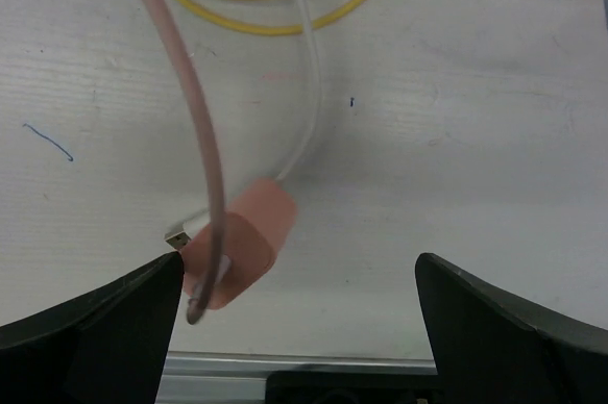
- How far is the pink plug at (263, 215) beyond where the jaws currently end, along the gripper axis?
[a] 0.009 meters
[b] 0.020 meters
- b
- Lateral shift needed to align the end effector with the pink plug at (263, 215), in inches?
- left by 0.5 inches
